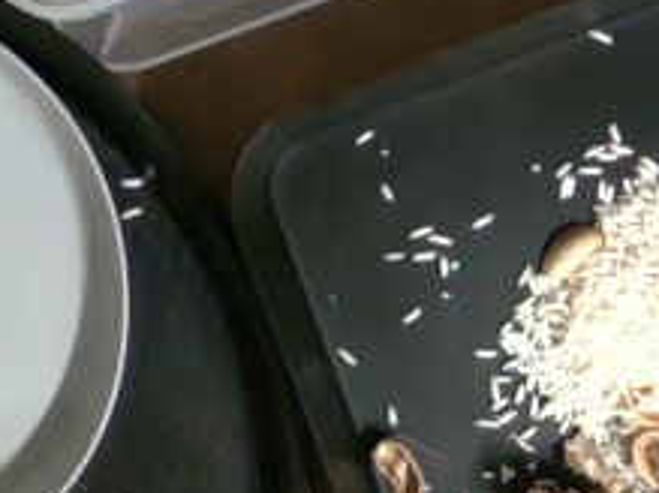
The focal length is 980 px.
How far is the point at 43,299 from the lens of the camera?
0.297 meters

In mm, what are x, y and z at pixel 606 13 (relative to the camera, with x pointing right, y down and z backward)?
(76, -66, -297)

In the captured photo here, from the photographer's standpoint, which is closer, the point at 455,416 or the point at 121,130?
the point at 121,130

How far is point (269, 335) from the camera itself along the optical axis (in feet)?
0.972

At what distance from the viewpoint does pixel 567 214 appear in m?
0.302

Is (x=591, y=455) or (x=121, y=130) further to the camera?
(x=591, y=455)

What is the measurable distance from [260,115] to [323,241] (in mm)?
43

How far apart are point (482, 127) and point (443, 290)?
49 millimetres

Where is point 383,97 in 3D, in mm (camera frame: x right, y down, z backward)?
(15, -44, -297)

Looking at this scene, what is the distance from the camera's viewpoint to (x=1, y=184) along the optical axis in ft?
0.958

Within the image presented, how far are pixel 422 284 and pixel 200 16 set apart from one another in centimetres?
10.4

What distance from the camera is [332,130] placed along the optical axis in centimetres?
29.7

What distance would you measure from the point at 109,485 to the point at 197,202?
3.79 inches

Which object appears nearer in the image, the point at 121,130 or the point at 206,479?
the point at 121,130

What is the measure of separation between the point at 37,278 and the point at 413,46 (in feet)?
0.439

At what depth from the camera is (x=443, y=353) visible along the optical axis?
305 millimetres

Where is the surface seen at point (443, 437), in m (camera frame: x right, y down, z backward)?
(0.033, 0.058, -0.308)

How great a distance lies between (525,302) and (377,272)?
0.141 feet

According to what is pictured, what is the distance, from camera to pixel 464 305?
0.304 m

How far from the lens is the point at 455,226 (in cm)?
30.1

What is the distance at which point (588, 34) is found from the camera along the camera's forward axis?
0.297 metres
